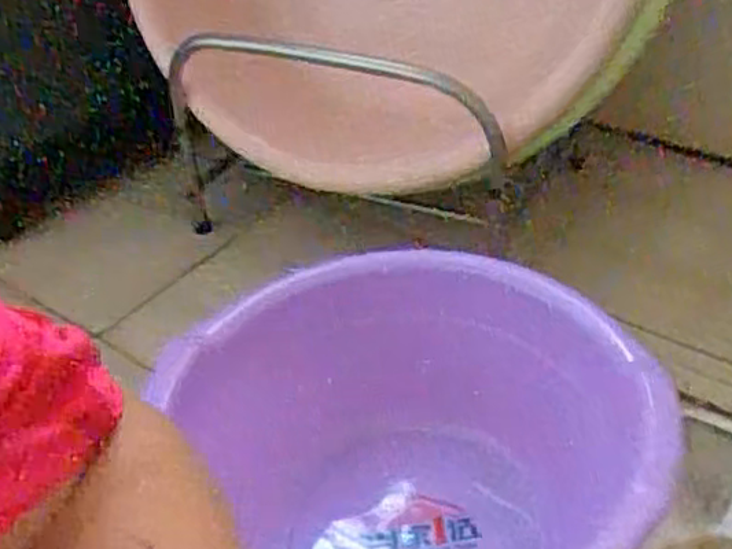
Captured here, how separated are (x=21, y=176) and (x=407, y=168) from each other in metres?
0.400

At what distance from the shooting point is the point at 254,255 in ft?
3.079

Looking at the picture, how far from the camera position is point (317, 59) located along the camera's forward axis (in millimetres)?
740

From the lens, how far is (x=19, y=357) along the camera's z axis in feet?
0.898

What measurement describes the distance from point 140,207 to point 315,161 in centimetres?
20.8

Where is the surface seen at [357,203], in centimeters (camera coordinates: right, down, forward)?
(-0.8, -7.1, 89.8)

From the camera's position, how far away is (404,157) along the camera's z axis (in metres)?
0.824

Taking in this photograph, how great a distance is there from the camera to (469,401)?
71.8 centimetres

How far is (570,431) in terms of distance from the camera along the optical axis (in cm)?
68.3

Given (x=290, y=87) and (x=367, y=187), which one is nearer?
(x=290, y=87)

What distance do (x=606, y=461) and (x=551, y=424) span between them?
1.99 inches

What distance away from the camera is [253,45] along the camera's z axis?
75.7cm

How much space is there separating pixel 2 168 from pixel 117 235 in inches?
5.11

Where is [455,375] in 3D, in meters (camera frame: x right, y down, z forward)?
(0.071, 0.081, 0.715)

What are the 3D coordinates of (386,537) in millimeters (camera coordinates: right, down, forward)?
(16, 197, 673)

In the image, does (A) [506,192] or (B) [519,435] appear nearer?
(B) [519,435]

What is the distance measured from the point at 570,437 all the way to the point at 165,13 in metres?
0.494

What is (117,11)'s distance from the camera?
801 mm

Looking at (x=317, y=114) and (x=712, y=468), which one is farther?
(x=317, y=114)

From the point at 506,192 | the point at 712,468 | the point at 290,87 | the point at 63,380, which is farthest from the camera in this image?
the point at 506,192

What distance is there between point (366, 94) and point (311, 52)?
0.061 meters

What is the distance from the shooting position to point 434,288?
683 mm

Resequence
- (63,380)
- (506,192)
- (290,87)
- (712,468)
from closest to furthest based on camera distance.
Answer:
1. (63,380)
2. (712,468)
3. (290,87)
4. (506,192)
